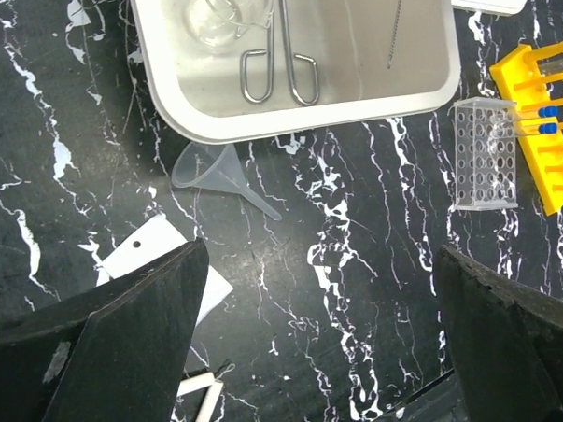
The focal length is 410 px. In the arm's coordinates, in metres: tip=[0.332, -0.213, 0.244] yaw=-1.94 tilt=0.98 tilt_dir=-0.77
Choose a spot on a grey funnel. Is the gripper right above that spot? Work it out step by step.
Grey funnel: at (216, 175)
Spot straight below the gripper: (187, 220)
Gap right in the image ≈ 0.023 m
Gap up in the image ≈ 0.039 m
Image right, in the arm's axes = (cos(yaw), sin(yaw)) = (cos(-1.94), sin(-1.94)) = (-0.361, -0.933)
Image up, in the arm's axes = (-sin(yaw), cos(yaw)) = (0.933, -0.361)
Move = gap right * image right + gap up * image up = 0.023 * (-0.361, -0.933) + 0.039 * (0.933, -0.361) = (0.028, -0.036) m
Target = tip + move = (0.332, -0.213) + (0.028, -0.036) = (0.360, -0.249) m
Length of the move = sqrt(0.028^2 + (-0.036)^2) = 0.046 m
Lined up (within 0.02 m)? 0.046 >= 0.02, so no
